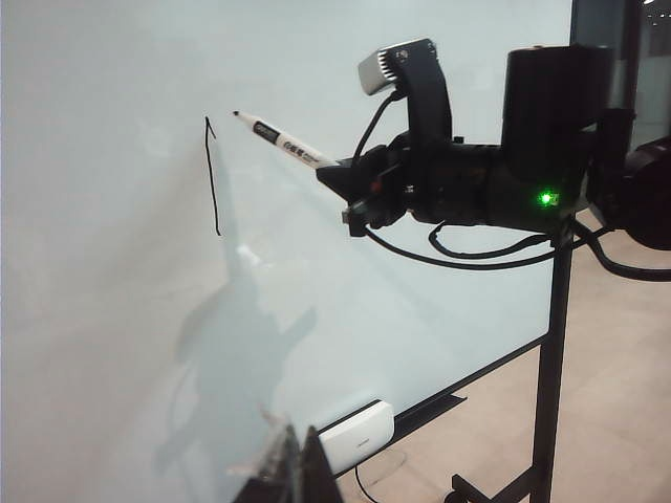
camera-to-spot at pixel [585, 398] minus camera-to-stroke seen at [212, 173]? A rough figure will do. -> roughly 131cm
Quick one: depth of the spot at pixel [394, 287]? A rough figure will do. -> roughly 67cm
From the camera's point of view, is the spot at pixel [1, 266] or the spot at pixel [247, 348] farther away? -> the spot at pixel [247, 348]
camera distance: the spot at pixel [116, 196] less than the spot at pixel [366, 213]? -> no
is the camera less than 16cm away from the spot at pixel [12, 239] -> no
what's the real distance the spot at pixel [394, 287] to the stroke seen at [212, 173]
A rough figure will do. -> roughly 31cm
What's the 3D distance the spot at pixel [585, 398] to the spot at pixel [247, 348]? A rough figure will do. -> roughly 166cm
